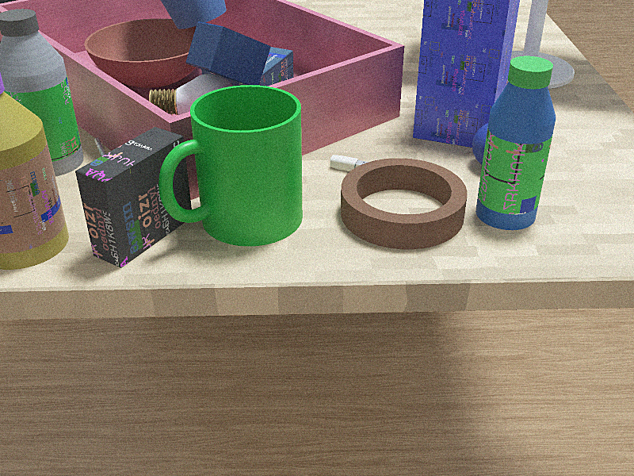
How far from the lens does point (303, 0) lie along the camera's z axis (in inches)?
42.00

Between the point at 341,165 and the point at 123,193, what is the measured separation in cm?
21.3

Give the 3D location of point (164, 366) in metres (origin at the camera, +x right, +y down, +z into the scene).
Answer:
(-0.316, 0.267, 1.521)

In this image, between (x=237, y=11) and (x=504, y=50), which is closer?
(x=504, y=50)

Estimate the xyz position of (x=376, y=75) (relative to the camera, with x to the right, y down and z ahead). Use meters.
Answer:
(0.057, -0.155, 0.702)

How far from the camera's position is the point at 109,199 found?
50.9 centimetres

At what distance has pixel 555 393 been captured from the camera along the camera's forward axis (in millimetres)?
1461

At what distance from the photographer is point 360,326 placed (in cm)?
162.2

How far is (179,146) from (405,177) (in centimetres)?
20.3

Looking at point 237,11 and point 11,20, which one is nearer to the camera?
point 11,20

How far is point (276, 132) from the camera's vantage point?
518 millimetres

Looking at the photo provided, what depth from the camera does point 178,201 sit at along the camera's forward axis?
0.57 meters

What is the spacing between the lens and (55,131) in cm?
63.1

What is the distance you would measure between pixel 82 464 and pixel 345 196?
97.0cm

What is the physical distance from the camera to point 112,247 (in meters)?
0.53

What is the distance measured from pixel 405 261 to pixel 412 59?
0.40 m

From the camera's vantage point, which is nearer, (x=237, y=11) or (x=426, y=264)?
(x=426, y=264)

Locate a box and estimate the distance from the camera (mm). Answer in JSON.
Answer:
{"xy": [131, 197], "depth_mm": 527}

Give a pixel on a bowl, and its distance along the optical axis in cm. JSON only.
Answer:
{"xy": [142, 47], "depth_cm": 85.6}
